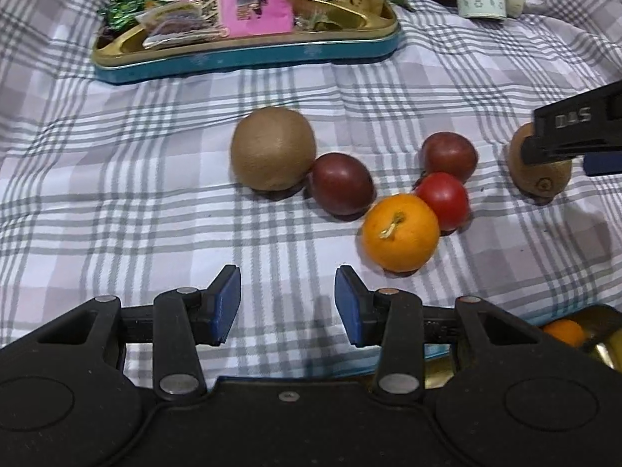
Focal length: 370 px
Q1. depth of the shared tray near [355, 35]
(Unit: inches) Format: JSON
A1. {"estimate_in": 12.2}

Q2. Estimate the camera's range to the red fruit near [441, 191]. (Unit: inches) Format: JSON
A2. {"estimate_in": 8.3}

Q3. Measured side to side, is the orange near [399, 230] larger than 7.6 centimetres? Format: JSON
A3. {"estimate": false}

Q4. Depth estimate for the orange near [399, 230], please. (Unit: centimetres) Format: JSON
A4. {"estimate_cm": 18.9}

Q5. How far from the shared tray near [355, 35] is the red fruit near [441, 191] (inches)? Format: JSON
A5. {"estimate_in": 6.8}

